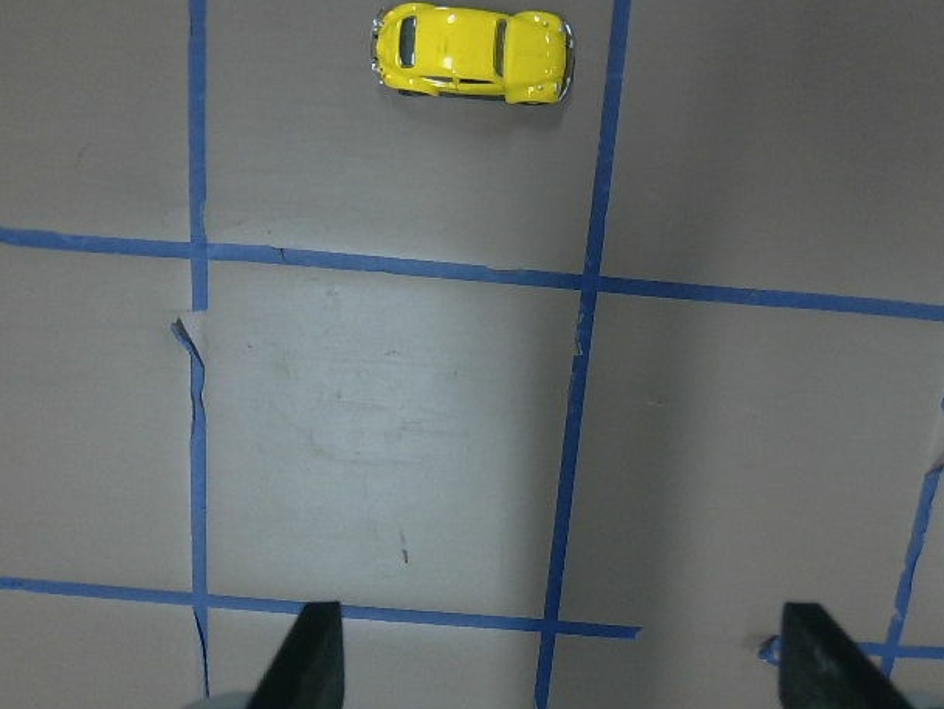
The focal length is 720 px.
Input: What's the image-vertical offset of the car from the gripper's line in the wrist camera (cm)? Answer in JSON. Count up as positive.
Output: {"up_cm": 19.7}
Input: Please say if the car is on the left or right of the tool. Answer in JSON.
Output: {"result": "left"}
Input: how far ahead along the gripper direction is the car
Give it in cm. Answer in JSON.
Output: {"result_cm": 25.0}
